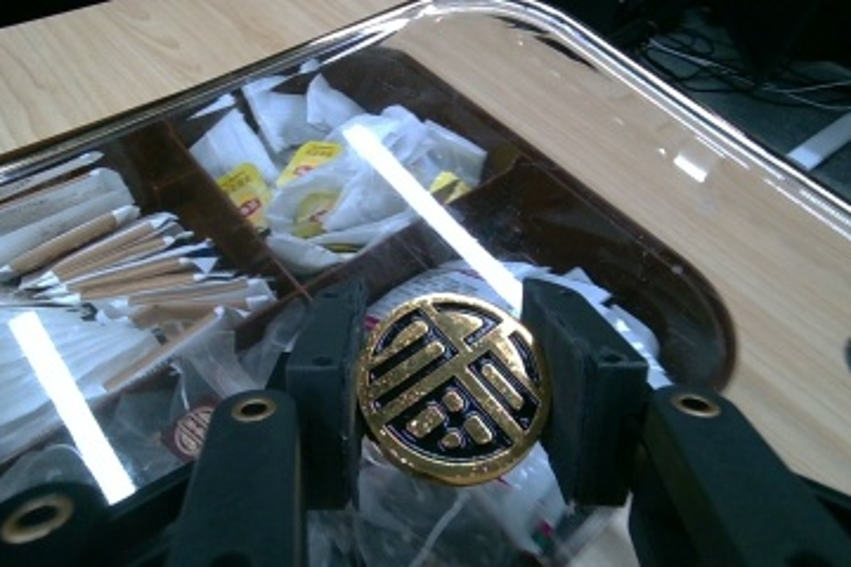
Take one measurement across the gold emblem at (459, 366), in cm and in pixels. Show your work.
True span ~ 3.3 cm
Edges: (426, 474), (480, 300)
Span in pixels = sqrt((480 - 426)**2 + (474 - 300)**2) = 182 px
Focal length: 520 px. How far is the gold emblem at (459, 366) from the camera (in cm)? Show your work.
Distance from the camera = focal length * true span / span in pixels = 520 * 3.3 / 182 = 9.4 cm
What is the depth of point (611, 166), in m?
0.34
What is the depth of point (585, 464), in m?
0.07
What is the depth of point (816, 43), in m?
1.58
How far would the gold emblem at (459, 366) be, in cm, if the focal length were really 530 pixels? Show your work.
Distance from the camera = focal length * true span / span in pixels = 530 * 3.3 / 182 = 9.6 cm
